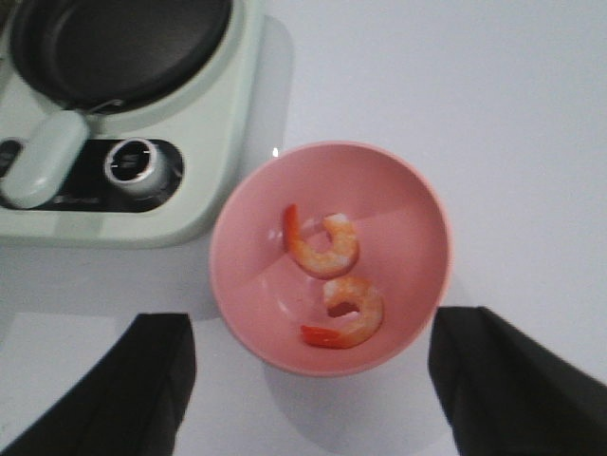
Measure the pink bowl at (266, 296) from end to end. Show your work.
Real size ≈ 12.9 cm
Endpoints: (211, 258), (450, 258)
Size in the image = 450 - 211 = 239 px
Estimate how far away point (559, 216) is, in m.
0.30
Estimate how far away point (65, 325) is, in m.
0.33
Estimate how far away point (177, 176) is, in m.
0.29
